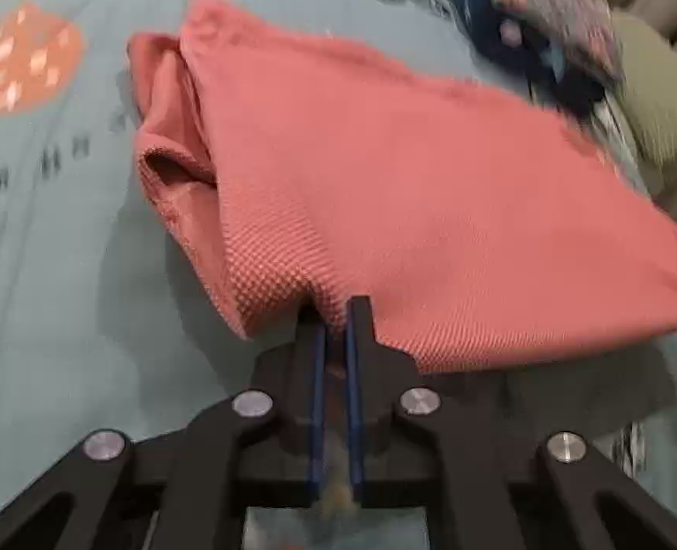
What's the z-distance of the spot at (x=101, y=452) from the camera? about 2.8 inches
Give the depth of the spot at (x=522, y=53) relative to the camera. about 18.2 inches
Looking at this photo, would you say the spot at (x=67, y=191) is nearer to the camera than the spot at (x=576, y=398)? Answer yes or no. yes
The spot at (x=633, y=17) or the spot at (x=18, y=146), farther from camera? the spot at (x=633, y=17)
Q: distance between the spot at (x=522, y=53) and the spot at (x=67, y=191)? about 18.7 inches
